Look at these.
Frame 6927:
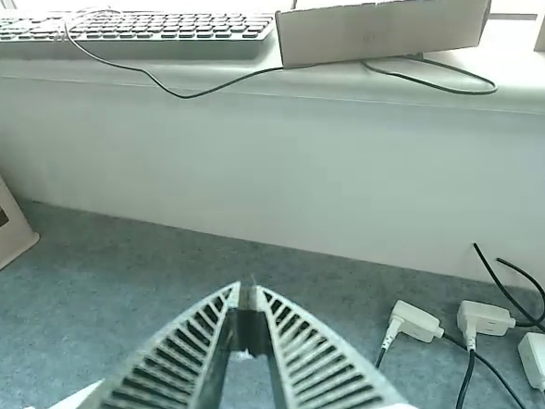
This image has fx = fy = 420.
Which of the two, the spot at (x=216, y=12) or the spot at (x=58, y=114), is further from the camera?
the spot at (x=58, y=114)

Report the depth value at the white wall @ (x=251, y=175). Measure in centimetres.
approximately 53 cm

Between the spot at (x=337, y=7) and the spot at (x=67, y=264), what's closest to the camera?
the spot at (x=337, y=7)

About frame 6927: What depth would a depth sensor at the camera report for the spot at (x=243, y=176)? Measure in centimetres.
approximately 54 cm

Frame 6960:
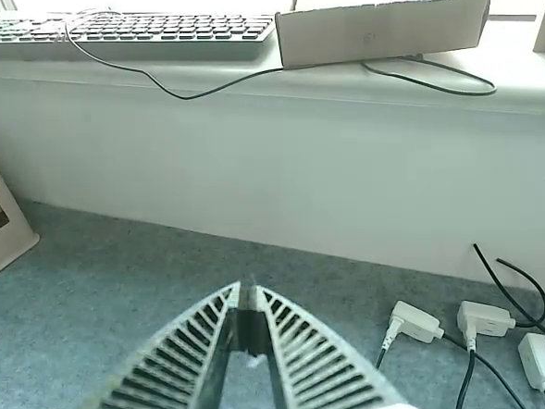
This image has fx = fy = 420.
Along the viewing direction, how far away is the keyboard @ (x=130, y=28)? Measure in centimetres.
approximately 47 cm

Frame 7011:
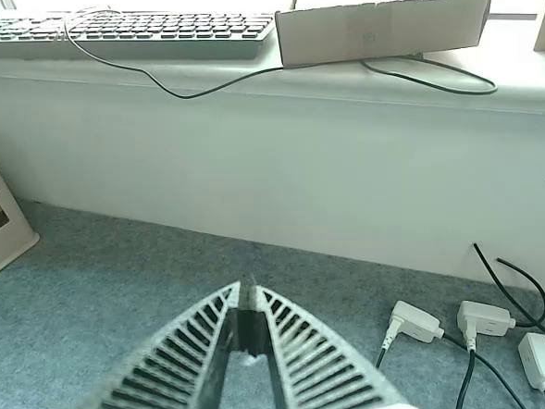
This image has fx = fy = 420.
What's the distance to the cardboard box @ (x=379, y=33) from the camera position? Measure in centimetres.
approximately 37 cm

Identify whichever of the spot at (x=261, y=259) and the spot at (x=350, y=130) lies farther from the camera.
the spot at (x=261, y=259)

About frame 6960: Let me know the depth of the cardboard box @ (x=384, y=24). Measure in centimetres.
approximately 37 cm

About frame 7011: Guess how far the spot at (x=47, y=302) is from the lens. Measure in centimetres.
approximately 56 cm

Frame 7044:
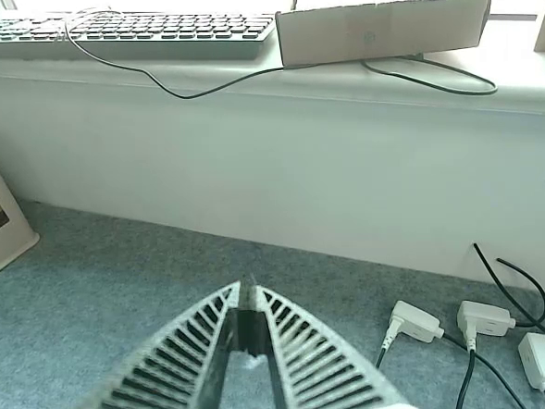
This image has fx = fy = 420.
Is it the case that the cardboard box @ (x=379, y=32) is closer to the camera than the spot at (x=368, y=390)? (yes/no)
no

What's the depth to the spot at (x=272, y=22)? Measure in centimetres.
approximately 44 cm

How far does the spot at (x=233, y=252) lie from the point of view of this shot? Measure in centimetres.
approximately 60 cm

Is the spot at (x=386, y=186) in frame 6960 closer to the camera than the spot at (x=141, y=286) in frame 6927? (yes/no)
yes

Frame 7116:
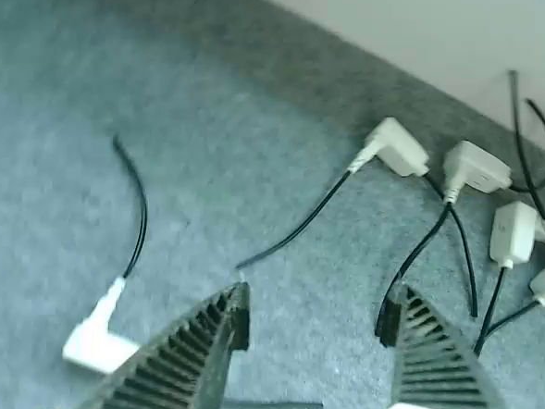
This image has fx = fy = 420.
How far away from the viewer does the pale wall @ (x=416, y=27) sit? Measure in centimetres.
approximately 36 cm

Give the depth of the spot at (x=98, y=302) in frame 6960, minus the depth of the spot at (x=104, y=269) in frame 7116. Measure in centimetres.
24 cm

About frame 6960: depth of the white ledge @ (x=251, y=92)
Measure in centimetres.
approximately 42 cm

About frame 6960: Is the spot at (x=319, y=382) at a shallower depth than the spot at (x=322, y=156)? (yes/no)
yes

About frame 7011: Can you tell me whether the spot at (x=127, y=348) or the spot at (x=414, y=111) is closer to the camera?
the spot at (x=414, y=111)

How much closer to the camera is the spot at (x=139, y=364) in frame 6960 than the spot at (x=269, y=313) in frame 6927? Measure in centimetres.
2 cm

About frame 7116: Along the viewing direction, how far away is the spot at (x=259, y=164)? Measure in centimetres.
approximately 36 cm

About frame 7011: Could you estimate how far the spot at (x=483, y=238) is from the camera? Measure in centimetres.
approximately 47 cm

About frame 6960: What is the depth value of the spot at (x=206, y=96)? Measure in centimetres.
approximately 48 cm

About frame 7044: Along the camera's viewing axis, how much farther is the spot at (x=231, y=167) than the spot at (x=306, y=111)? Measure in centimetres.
approximately 9 cm

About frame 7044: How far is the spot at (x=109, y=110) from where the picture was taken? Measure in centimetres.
approximately 54 cm

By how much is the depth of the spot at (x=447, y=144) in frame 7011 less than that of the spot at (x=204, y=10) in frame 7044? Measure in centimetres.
10 cm

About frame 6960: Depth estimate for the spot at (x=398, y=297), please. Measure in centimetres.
approximately 51 cm

